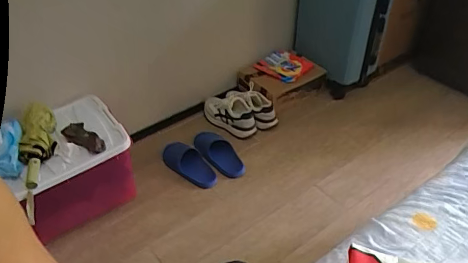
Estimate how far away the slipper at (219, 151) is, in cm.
153.1
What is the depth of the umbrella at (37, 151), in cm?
117.8
